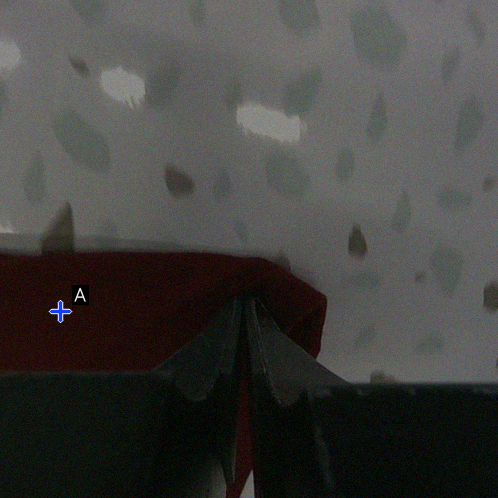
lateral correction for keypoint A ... left 6 cm
